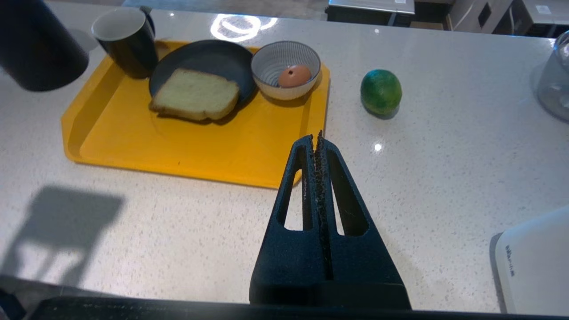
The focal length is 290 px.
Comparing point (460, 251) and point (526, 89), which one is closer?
point (460, 251)

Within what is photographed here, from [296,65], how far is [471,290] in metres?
0.409

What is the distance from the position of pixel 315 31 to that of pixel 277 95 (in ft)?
0.783

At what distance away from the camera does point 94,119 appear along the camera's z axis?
0.498 metres

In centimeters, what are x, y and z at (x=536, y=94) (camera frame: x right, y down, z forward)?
(44.9, -11.9, 51.2)

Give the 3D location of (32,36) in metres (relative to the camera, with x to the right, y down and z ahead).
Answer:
(-0.423, -0.207, 0.477)

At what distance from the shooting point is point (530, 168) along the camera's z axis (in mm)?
438

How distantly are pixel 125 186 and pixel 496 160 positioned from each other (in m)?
0.575

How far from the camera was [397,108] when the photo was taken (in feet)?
1.656

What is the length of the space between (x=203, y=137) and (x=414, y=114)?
1.188 feet

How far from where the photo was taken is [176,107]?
1.532 ft

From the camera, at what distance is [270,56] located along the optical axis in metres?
0.512

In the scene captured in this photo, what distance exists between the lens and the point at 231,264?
1.228 ft

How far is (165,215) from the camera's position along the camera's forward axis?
0.410 metres

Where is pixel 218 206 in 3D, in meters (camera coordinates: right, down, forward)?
(-0.099, 0.066, 0.415)

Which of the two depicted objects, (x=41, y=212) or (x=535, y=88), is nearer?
(x=41, y=212)

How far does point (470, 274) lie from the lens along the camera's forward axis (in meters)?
0.362

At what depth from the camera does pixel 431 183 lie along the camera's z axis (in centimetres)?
42.8

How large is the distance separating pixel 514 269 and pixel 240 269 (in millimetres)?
318

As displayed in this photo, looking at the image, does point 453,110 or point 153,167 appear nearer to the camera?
point 153,167

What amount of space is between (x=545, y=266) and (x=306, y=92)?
0.382m

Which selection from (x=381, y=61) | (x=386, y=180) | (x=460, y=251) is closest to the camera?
(x=460, y=251)

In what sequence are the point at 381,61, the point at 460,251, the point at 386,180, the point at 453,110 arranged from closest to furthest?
the point at 460,251
the point at 386,180
the point at 453,110
the point at 381,61
